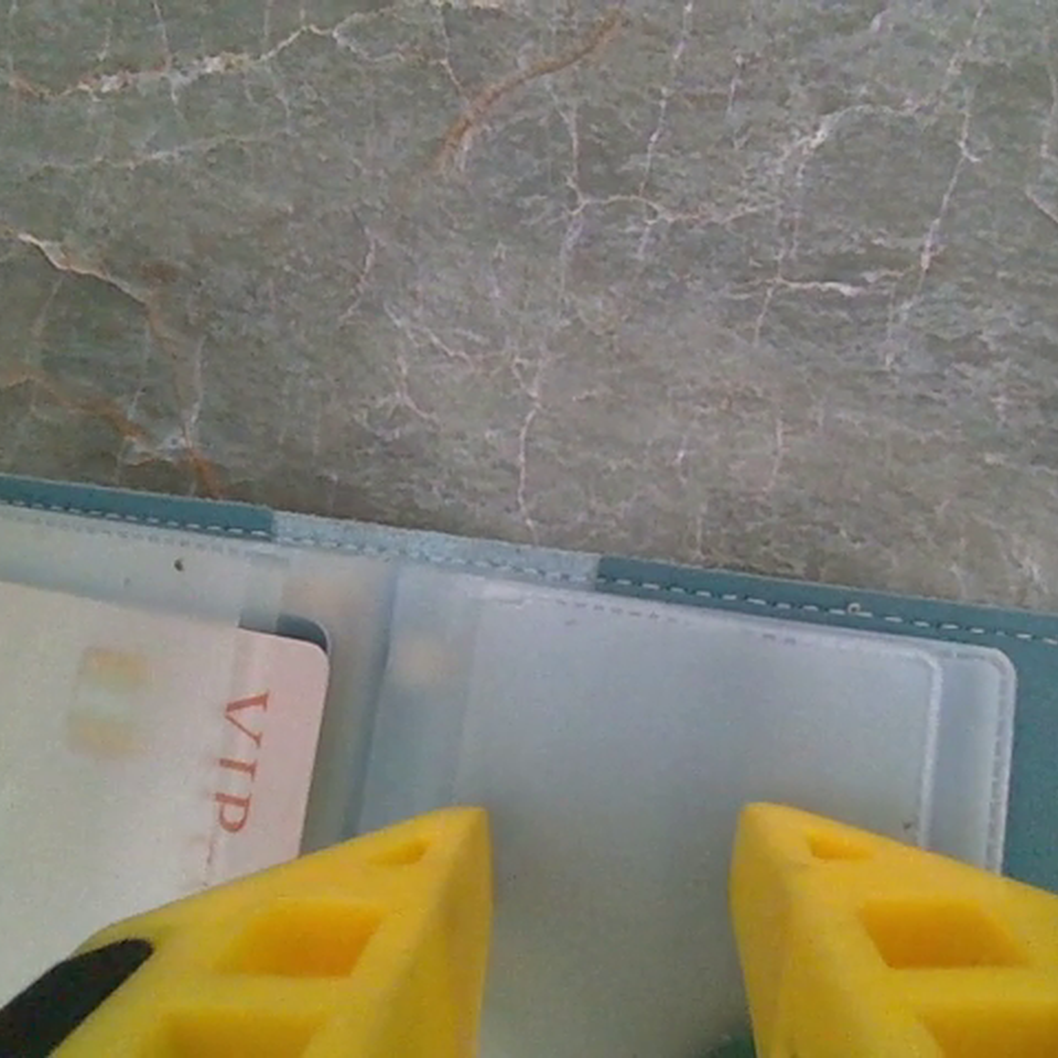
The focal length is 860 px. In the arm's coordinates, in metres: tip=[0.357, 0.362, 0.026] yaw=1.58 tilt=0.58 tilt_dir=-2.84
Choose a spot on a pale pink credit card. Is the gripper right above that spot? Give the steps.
Pale pink credit card: at (111, 759)
Where the gripper would land: (623, 836)
Gap right in the image ~ -0.062 m
Gap up in the image ~ 0.008 m
Image right, in the arm's axes = (cos(yaw), sin(yaw)) = (cos(1.58), sin(1.58)) = (-0.009, 1.000)
Image up, in the arm's axes = (-sin(yaw), cos(yaw)) = (-1.000, -0.009)
Move = gap right * image right + gap up * image up = -0.062 * (-0.009, 1.000) + 0.008 * (-1.000, -0.009) = (-0.007, -0.062) m
Target = tip + move = (0.357, 0.362) + (-0.007, -0.062) = (0.350, 0.300) m
Distance to move = sqrt((-0.007)**2 + (-0.062)**2) = 0.062 m
Lined up (within 0.02 m)? 0.062 >= 0.02, so no
